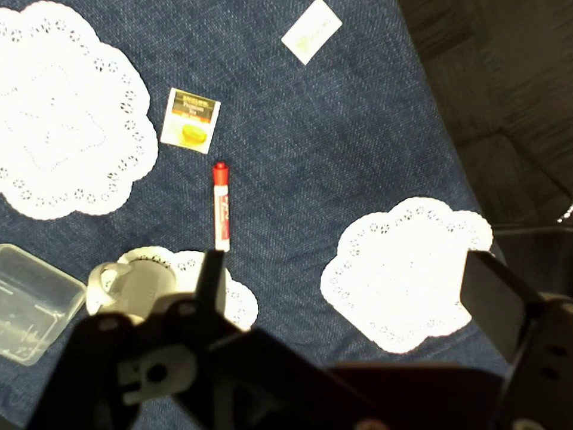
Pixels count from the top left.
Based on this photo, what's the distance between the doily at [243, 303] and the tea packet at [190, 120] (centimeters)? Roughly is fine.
27

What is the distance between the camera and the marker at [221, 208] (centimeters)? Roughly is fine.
55

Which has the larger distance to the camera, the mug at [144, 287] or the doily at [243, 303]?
doily

